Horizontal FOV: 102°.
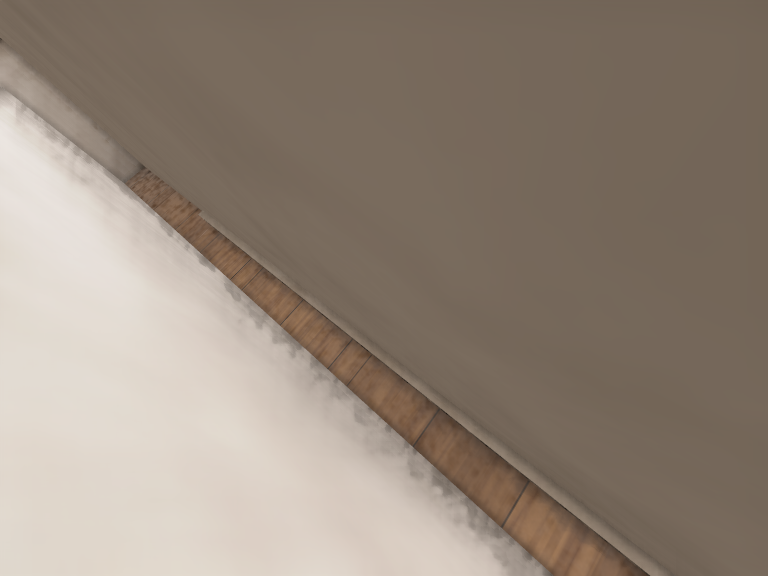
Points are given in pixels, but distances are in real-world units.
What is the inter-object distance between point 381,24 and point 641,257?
0.138 metres

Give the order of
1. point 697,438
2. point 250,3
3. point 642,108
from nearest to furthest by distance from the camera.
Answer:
point 642,108
point 250,3
point 697,438

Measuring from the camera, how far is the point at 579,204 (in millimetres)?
126

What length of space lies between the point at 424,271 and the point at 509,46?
0.206 metres

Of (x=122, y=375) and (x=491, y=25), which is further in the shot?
(x=122, y=375)

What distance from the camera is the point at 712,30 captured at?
0.226 ft

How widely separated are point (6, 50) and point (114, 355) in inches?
116.27

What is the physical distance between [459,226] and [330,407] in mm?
568

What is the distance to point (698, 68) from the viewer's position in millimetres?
75

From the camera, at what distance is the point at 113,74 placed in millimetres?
526

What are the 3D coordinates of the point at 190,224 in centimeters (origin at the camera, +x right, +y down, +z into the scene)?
(-129.7, -42.6, 209.7)

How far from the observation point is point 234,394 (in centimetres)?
33.0

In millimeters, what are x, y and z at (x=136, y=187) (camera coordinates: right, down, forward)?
(-1960, -796, 2478)

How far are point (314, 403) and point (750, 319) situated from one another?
0.568 m

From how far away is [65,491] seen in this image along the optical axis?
0.392 ft

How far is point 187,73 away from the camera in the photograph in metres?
0.298

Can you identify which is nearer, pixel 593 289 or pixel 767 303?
pixel 767 303

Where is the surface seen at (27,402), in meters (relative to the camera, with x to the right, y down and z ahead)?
(-0.161, 0.052, 0.141)

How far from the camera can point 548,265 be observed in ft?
0.553

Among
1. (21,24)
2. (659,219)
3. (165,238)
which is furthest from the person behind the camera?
(165,238)

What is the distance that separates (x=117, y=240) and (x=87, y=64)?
0.375 m

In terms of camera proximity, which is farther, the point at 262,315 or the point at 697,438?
the point at 262,315

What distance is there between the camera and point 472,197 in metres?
0.166
